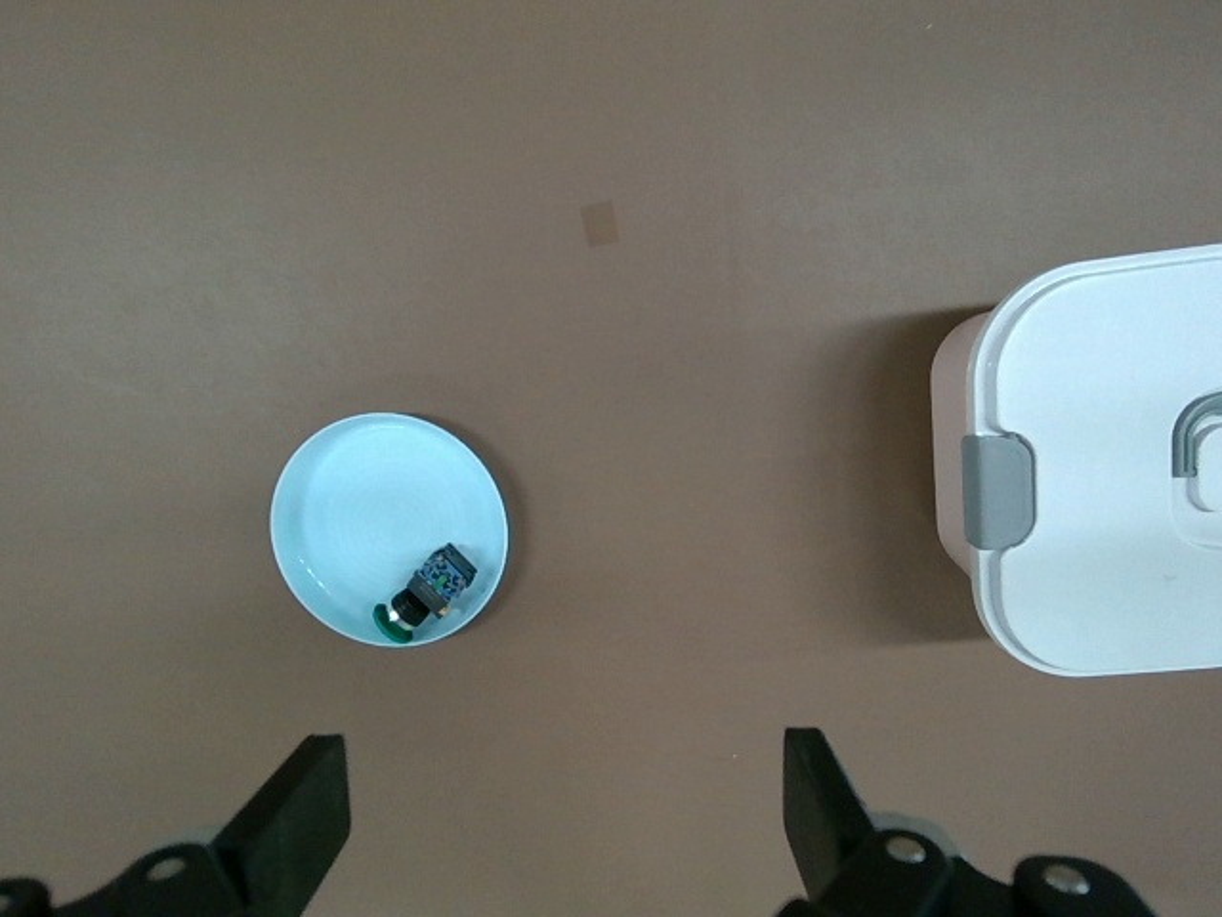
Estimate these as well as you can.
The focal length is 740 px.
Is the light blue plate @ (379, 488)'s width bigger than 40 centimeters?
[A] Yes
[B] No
B
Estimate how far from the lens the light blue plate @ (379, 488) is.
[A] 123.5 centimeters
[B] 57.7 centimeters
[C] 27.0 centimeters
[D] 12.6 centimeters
B
